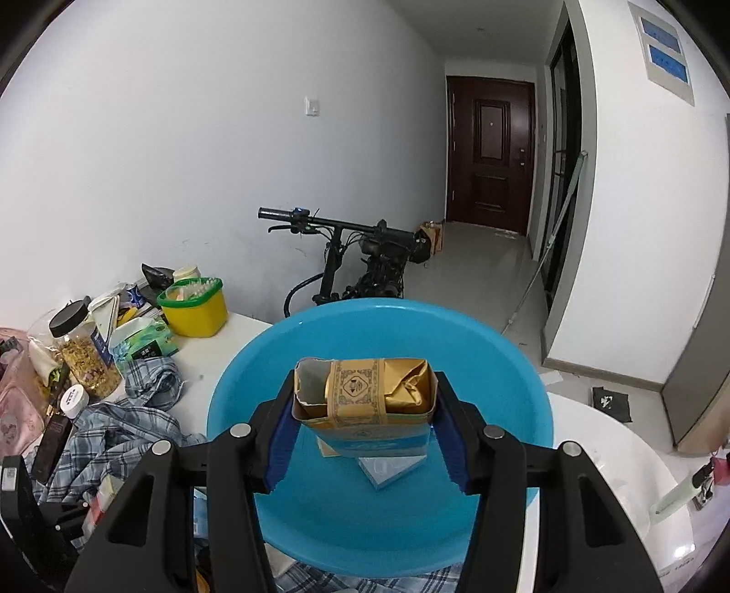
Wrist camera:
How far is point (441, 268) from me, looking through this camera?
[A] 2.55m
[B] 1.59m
[A]
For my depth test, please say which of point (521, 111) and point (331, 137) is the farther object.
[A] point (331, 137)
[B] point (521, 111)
[B]
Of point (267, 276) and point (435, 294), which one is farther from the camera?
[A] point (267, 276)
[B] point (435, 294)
[B]
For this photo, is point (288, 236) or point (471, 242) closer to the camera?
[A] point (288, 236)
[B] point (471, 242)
[A]
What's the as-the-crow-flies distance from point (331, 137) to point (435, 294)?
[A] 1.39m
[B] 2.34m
[A]
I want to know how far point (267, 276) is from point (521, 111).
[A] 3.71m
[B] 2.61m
[A]
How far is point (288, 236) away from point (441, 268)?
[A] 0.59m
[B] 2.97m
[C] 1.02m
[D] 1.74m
[D]
